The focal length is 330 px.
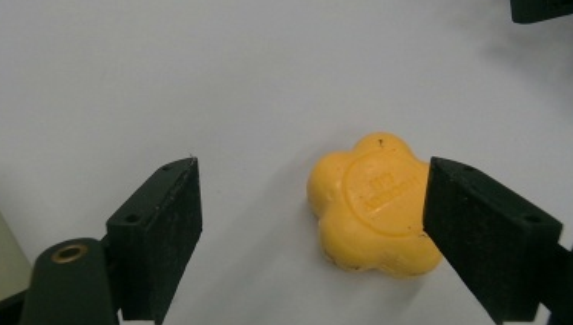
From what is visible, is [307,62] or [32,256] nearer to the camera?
[32,256]

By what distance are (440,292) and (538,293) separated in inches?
3.65

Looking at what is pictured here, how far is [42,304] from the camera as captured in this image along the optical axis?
0.168 feet

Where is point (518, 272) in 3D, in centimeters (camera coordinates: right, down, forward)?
(4.6, 2.2, 6.7)

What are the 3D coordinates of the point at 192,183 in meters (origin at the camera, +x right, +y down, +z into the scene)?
(-0.026, 0.006, 0.091)

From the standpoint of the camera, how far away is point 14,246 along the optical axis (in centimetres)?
15.1

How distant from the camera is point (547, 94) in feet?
0.690

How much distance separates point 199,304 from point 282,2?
20.9 centimetres

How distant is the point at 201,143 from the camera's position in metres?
0.186

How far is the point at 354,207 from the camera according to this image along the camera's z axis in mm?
134

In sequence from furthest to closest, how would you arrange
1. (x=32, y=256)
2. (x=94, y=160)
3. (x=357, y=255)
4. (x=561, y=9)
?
(x=561, y=9), (x=94, y=160), (x=32, y=256), (x=357, y=255)

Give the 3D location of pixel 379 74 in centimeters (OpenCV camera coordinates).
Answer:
(5.9, -5.6, 21.4)

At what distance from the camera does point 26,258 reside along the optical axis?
152 millimetres

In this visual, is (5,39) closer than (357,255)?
No

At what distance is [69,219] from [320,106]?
0.486ft

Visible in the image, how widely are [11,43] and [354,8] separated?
0.239 metres

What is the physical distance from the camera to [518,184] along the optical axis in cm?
18.0

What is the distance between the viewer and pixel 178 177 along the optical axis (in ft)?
0.279

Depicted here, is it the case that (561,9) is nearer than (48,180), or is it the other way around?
(48,180)

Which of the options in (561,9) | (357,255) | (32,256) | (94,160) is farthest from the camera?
(561,9)

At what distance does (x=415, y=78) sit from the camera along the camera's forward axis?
0.213 meters

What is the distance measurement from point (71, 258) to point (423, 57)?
0.226 meters

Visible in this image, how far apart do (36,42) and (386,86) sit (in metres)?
0.235
